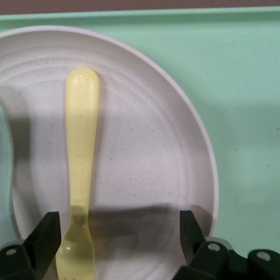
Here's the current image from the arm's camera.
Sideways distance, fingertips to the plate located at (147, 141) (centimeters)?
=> 1.9 centimeters right to line up with the plate located at (147, 141).
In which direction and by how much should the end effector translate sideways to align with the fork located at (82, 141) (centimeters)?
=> Close to 2.4 centimeters left.
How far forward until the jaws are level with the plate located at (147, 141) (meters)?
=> Still 0.007 meters.
